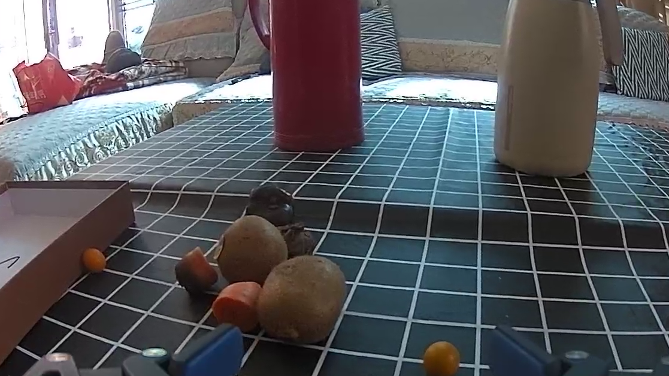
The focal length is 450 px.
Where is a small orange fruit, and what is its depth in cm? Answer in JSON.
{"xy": [441, 359], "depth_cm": 24.0}
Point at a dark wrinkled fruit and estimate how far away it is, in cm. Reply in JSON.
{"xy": [271, 202], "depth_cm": 41.0}
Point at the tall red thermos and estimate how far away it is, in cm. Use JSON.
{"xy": [316, 49], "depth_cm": 55.8}
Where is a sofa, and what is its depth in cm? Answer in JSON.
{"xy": [438, 58], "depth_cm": 184.2}
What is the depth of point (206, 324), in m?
0.29
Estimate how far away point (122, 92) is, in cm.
167.5
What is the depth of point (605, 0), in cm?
38.2
